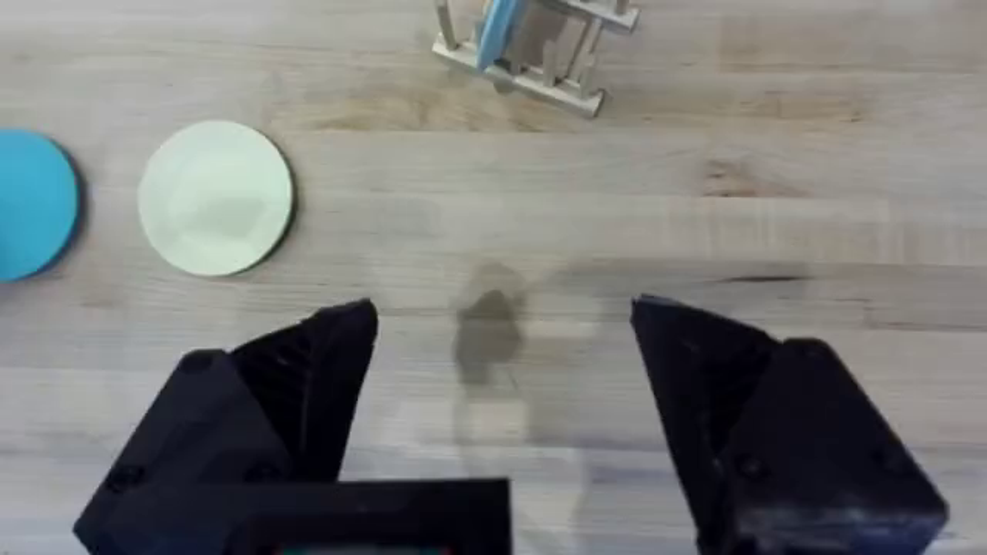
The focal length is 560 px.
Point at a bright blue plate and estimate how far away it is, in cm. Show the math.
Location: (39, 187)
Opposite edges: (39, 134), (39, 270)
Apparent size = 270 − 134 = 136 px
Physical size ≈ 10.2 cm
Distance = focal length × physical size / apparent size = 560 × 10.2 / 136 = 42.0 cm
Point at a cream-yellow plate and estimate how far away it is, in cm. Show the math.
Location: (218, 193)
Opposite edges: (139, 198), (292, 198)
Apparent size = 292 − 139 = 153 px
Physical size ≈ 11.5 cm
Distance = focal length × physical size / apparent size = 560 × 11.5 / 153 = 42.1 cm
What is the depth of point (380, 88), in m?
0.421
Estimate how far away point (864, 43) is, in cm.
40.6
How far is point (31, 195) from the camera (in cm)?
42.1
